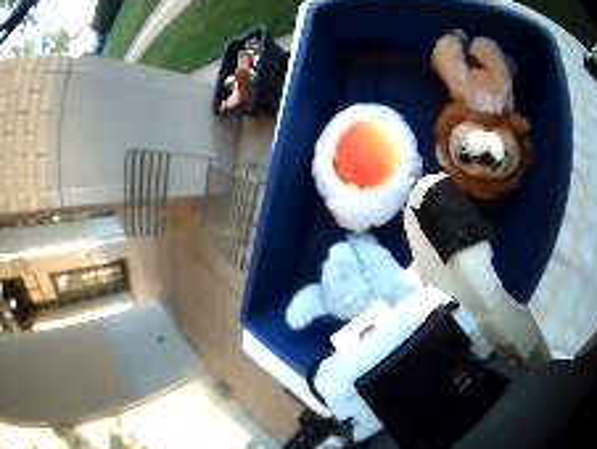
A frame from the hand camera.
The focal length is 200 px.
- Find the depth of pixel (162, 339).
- 9.0 feet
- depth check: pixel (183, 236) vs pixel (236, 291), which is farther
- pixel (183, 236)
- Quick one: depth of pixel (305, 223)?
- 0.9 feet
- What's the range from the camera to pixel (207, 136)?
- 3.9 feet
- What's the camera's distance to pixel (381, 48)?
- 0.6 feet
